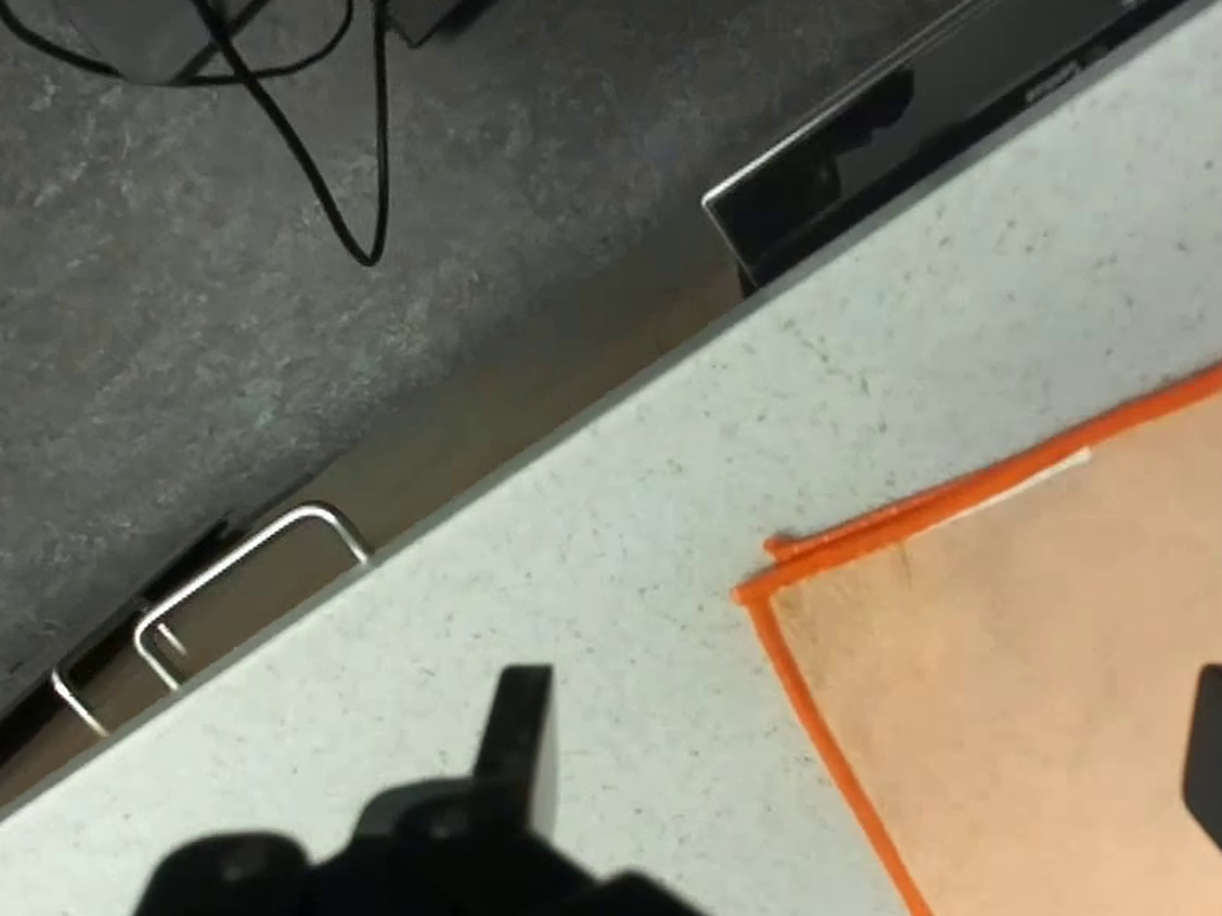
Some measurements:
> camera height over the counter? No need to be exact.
approx. 0.31 meters
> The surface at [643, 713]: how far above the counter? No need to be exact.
approx. 0.00 meters
